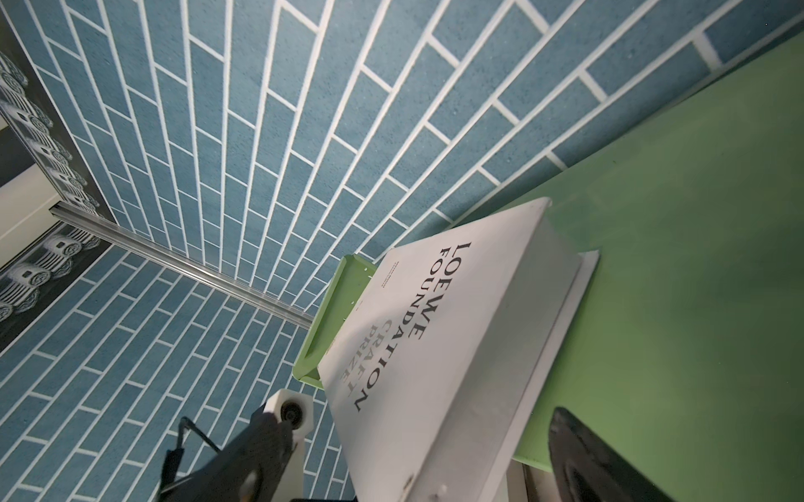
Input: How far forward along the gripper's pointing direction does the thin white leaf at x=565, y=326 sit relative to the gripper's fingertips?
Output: 67 millimeters.
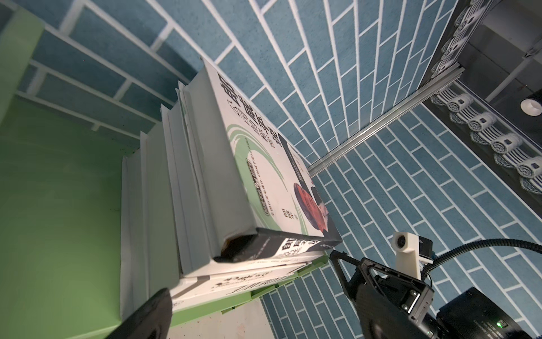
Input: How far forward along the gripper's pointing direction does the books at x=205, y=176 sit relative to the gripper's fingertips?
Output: 75 millimeters.
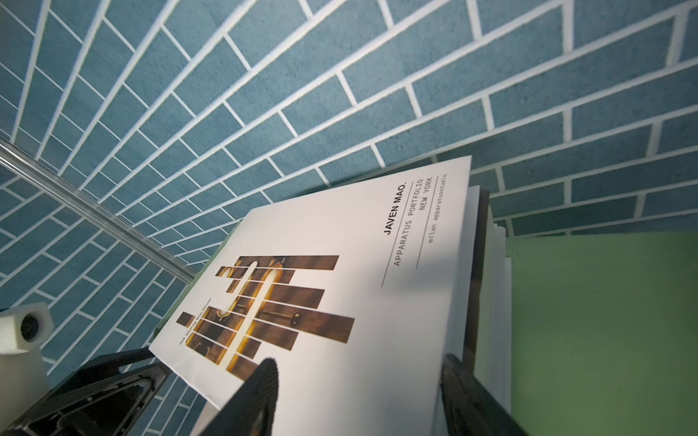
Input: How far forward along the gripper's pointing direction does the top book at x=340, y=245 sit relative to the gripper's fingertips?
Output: 94 millimeters.
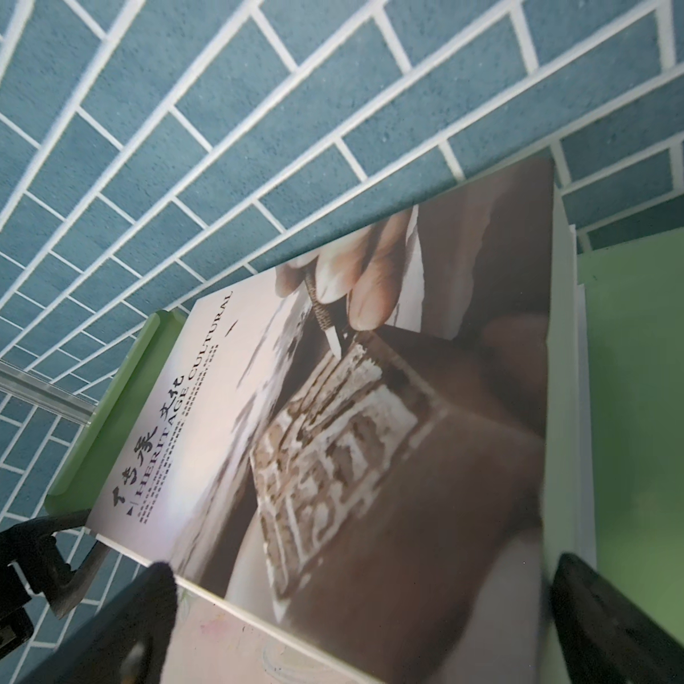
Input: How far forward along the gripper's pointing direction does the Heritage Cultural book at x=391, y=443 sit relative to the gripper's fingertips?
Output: 37 millimeters.
